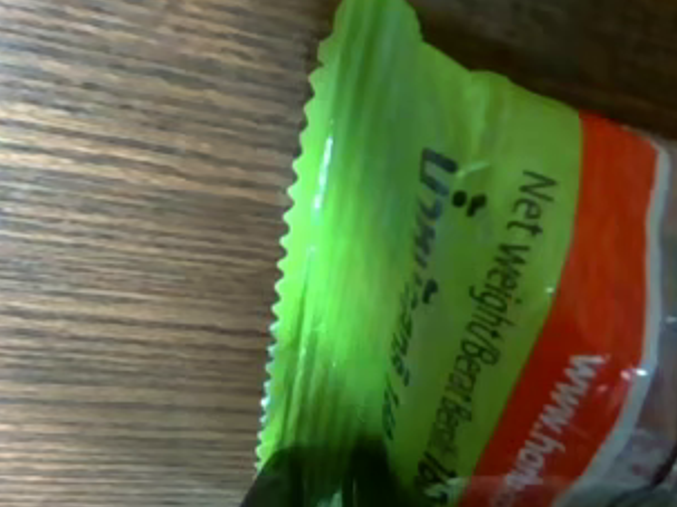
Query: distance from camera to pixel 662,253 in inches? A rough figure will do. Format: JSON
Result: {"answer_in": 3}
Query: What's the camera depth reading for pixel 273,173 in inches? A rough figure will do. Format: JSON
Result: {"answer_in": 3}
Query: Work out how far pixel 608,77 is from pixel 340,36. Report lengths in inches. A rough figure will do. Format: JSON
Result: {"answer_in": 1}
